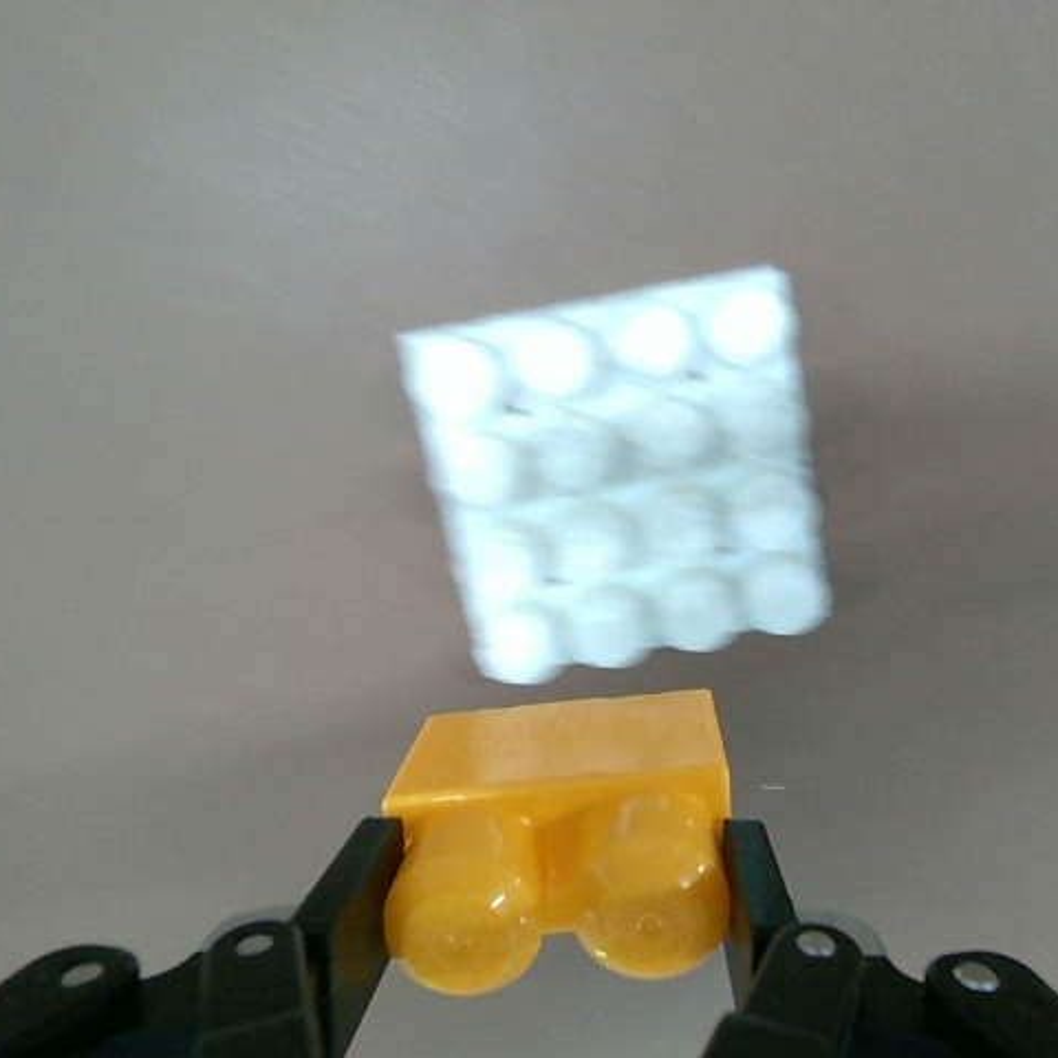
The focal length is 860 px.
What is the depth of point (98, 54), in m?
0.260
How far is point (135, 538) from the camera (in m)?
0.305
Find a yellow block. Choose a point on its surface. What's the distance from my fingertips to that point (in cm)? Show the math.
Where the fingertips would meet: pixel (561, 861), depth ≈ 16.4 cm
Yellow block: pixel (556, 816), depth ≈ 15.0 cm
Forward = object depth − fingertip depth = 15.0 − 16.4 = -1.4 cm
Right of the fingertips ≈ 0.0 cm
Down from the fingertips ≈ -1.3 cm
Straight-line distance = √(forward² + right² + down²) = √((-1.4)² + 0.0² + (-1.3)²) = 1.9 cm
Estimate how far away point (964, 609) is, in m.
0.330
